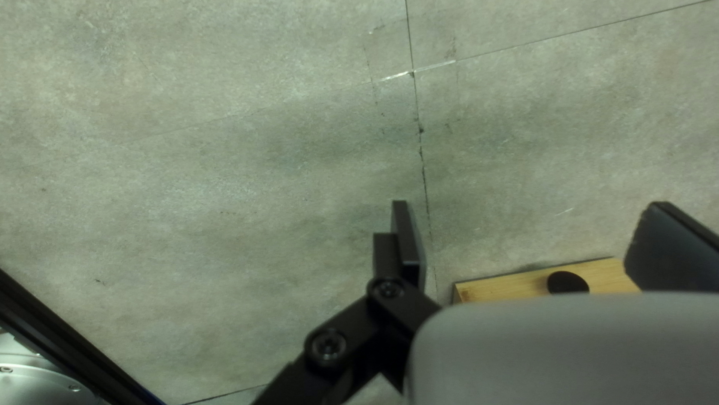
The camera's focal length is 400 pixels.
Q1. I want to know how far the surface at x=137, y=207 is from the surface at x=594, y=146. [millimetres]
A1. 318 mm

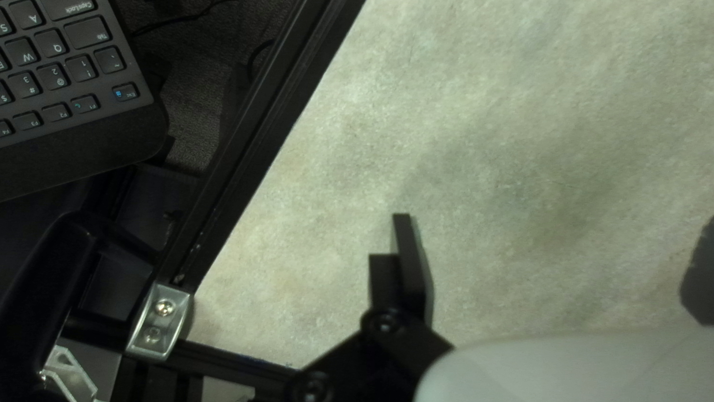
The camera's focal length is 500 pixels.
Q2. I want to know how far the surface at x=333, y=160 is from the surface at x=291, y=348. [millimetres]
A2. 117 mm

